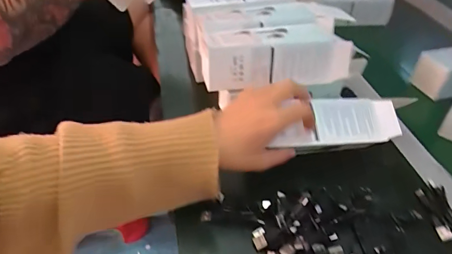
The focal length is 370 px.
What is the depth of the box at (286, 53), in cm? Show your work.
Opposite edges: (202, 63), (353, 50)
Real span ≈ 20.0 cm
Span in pixels = √((353 - 202)² + (63 - 50)²) = 152 px
Distance = focal length × real span / span in pixels = 370 × 20.0 / 152 = 48.7 cm
